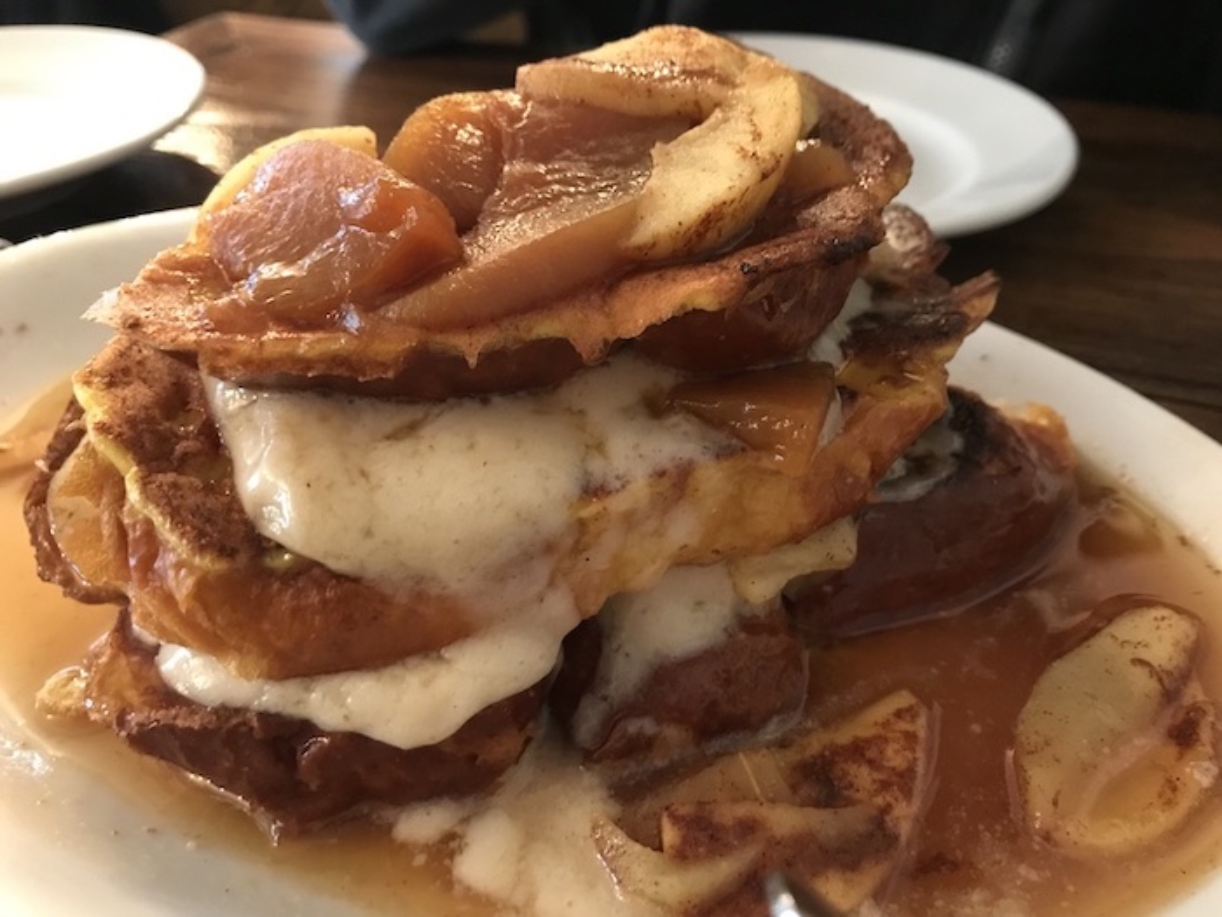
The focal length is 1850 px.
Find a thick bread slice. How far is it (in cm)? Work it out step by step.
Pixel: (611, 528)
Endpoints: (130, 556), (940, 409)
Apparent size = √((940 − 130)² + (556 − 409)²) = 823 px
Physical size ≈ 11.5 cm
Distance = focal length × physical size ÷ apparent size = 1850 × 11.5 ÷ 823 = 25.9 cm
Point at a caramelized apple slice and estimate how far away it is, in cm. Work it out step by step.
Pixel: (782, 814)
Endpoints: (615, 877), (929, 762)
Apparent size = √((929 − 615)² + (877 − 762)²) = 334 px
Physical size ≈ 4.7 cm
Distance = focal length × physical size ÷ apparent size = 1850 × 4.7 ÷ 334 = 26.0 cm
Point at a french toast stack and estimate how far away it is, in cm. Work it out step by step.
Pixel: (494, 434)
Endpoints: (48, 692), (906, 175)
Apparent size = √((906 − 48)² + (692 − 175)²) = 1002 px
Physical size ≈ 14.0 cm
Distance = focal length × physical size ÷ apparent size = 1850 × 14.0 ÷ 1002 = 25.8 cm
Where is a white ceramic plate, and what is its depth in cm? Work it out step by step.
Pixel: (948, 128)
Endpoints: (739, 34), (1057, 194)
Apparent size = √((1057 − 739)² + (194 − 34)²) = 356 px
Physical size ≈ 9.6 cm
Distance = focal length × physical size ÷ apparent size = 1850 × 9.6 ÷ 356 = 49.9 cm
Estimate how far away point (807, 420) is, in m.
0.265
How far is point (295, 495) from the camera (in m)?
0.246
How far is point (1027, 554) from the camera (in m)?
0.327
